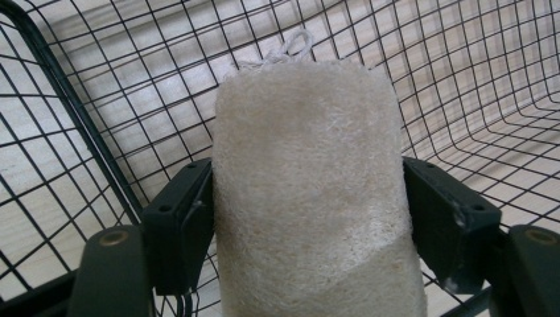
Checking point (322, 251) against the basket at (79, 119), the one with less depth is point (322, 251).
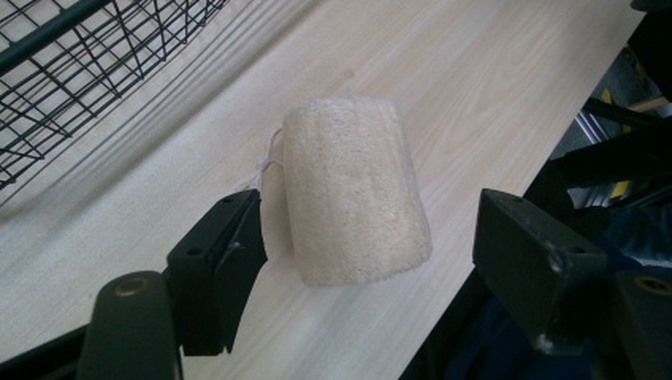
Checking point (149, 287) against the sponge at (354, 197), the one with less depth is point (149, 287).
